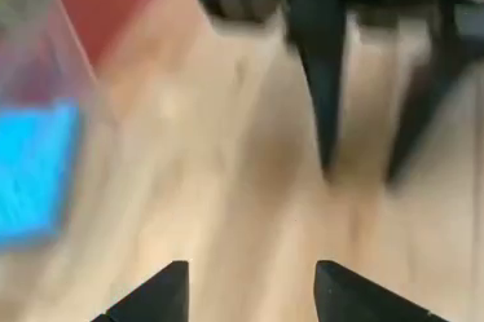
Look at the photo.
Before grasping the blue sponge seen at (11, 219), does the gripper need to go left?
a) Yes
b) No
a)
Would the gripper still be short of the blue sponge seen at (11, 219) after advancing 8 centimeters in the direction it points?
a) Yes
b) No
a)
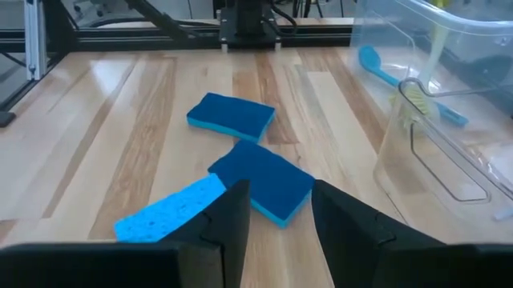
Before grasping the blue brush seen at (369, 59), does the gripper need to go left?
a) Yes
b) No
b)
Would the gripper still be short of the blue brush seen at (369, 59) after advancing 50 centimeters in the direction it points?
a) No
b) Yes
a)
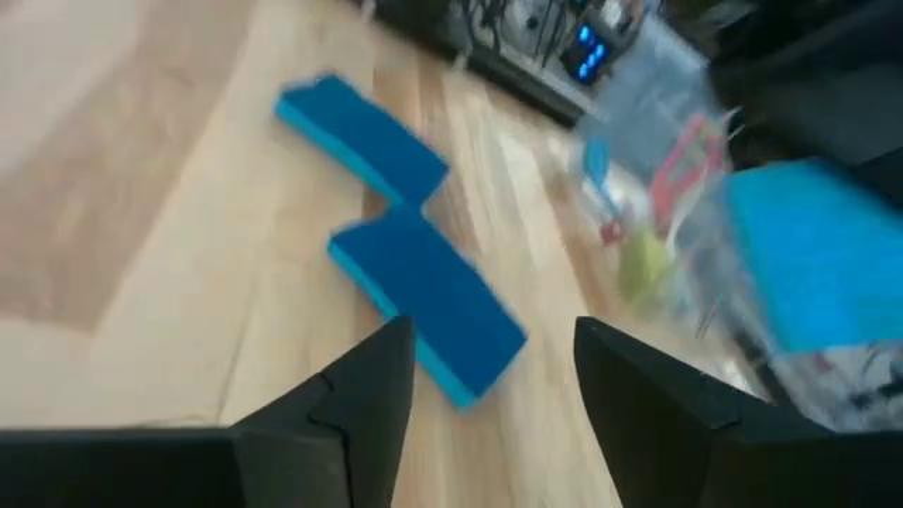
Before grasping the blue sponge seen at (349, 143), does the gripper need to go left?
a) Yes
b) No
a)
Would the gripper still be short of the blue sponge seen at (349, 143) after advancing 10 centimeters in the direction it points?
a) Yes
b) No
a)
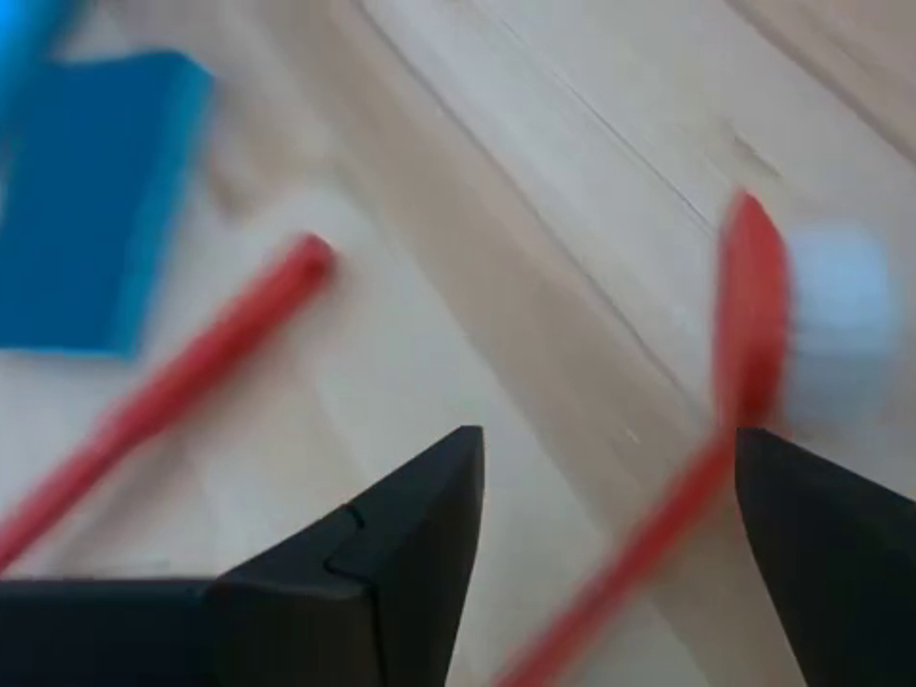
Before grasping the red brush seen at (277, 294), does the gripper need to go left?
a) Yes
b) No
a)
Would the gripper still be short of the blue sponge seen at (65, 270) after advancing 10 centimeters in the direction it points?
a) No
b) Yes
a)
